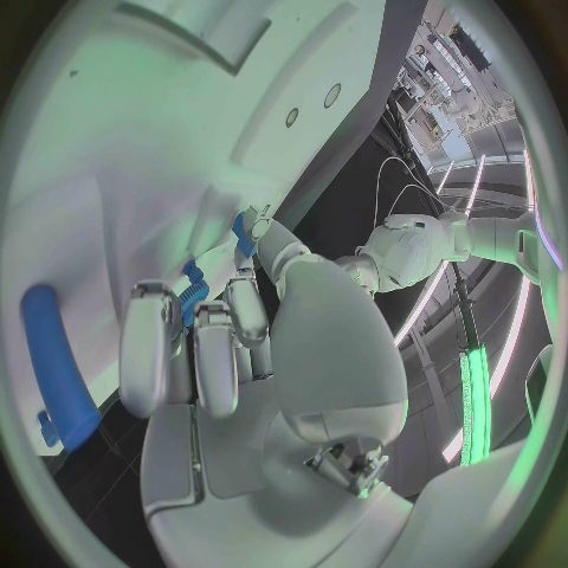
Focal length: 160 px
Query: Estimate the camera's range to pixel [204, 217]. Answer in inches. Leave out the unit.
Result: 3.9
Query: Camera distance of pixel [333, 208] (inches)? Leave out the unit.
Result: 23.6
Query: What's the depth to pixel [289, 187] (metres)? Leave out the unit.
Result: 0.209
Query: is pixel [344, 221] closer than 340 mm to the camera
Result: no
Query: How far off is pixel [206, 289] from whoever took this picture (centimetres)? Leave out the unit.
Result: 18.3
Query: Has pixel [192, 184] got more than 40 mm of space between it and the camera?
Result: yes
